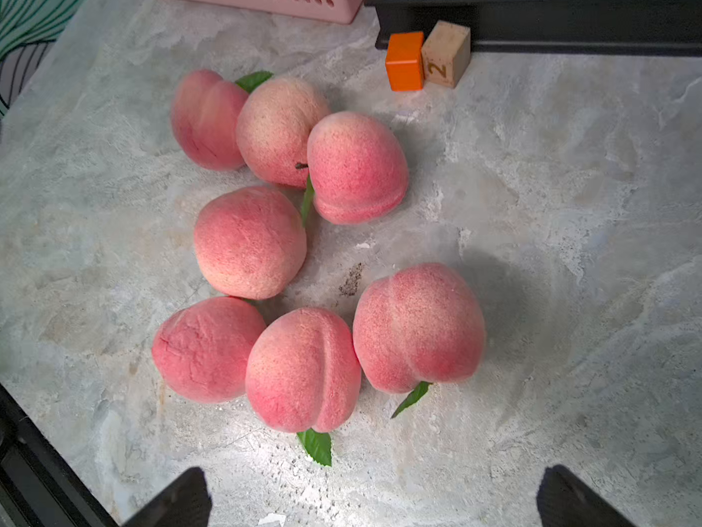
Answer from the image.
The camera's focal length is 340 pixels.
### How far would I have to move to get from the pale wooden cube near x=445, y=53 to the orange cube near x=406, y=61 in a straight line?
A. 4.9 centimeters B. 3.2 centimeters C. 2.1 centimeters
B.

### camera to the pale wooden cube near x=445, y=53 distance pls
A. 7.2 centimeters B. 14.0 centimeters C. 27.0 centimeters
C.

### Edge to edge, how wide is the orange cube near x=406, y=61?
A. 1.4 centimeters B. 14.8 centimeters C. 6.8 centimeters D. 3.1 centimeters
D.

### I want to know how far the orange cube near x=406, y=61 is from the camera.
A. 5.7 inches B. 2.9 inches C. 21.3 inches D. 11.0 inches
D.

